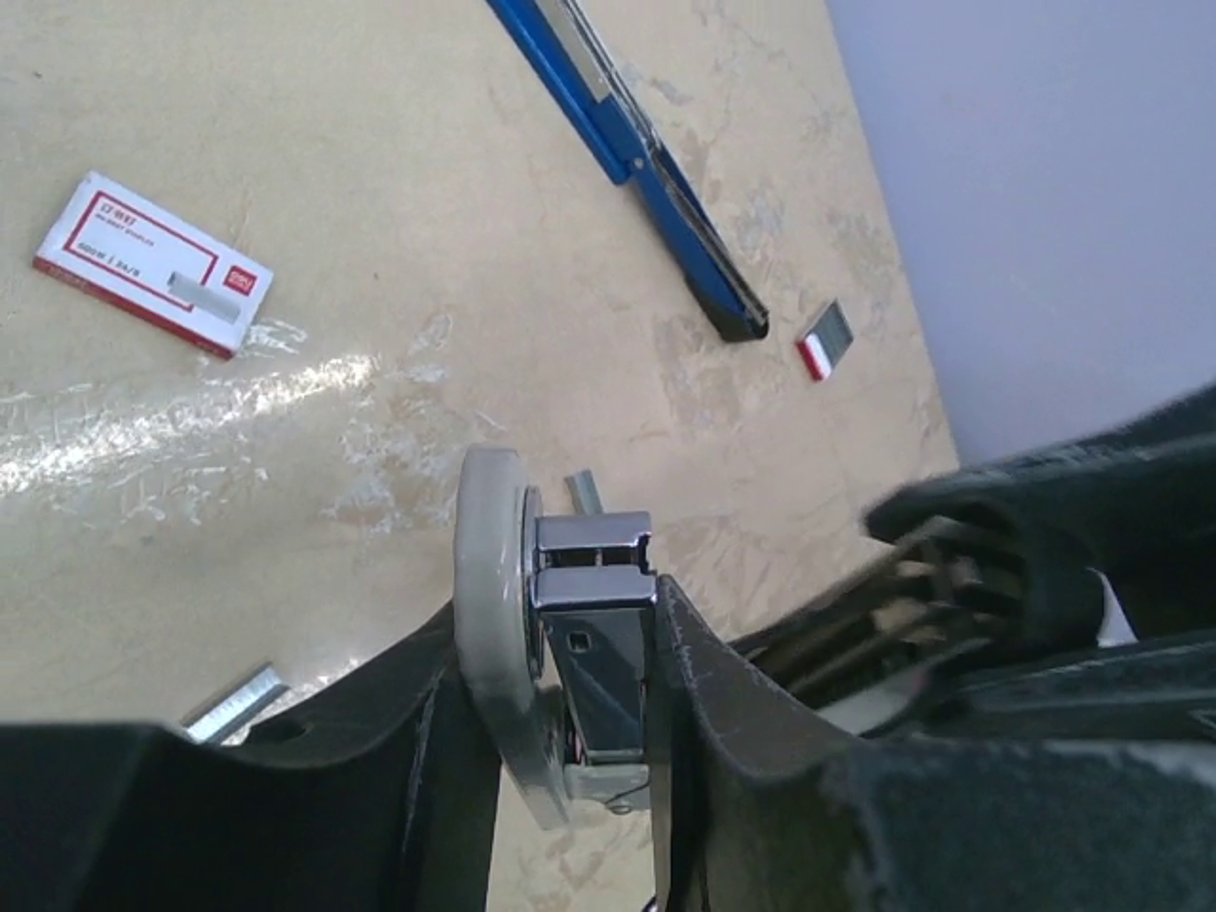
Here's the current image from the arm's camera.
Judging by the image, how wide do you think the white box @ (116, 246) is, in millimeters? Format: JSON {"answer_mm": 40}
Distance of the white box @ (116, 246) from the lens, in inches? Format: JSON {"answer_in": 10.3}
